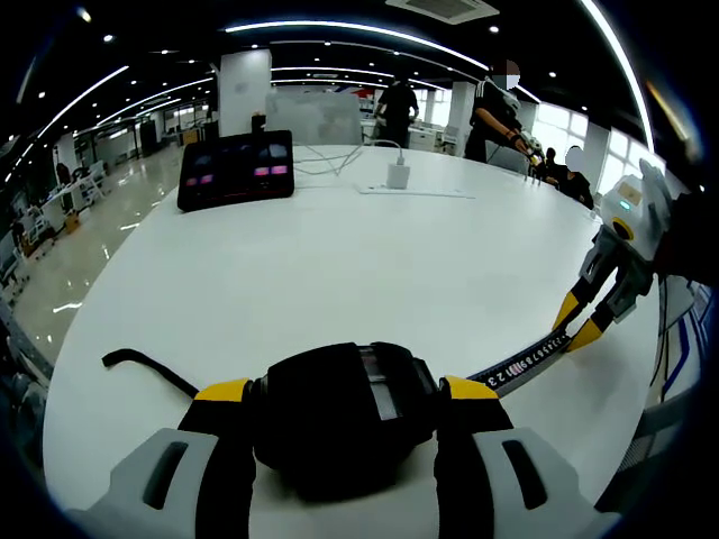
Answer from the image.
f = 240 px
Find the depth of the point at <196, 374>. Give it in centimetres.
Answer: 14.3 centimetres or so.
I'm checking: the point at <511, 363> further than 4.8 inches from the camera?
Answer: yes
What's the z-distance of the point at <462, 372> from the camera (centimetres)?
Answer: The depth is 16.9 centimetres.
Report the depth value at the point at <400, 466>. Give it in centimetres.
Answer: Roughly 10.9 centimetres from the viewpoint.
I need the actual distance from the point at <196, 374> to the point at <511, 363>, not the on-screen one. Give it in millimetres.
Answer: Just about 253 millimetres.
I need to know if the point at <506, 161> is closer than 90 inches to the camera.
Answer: yes
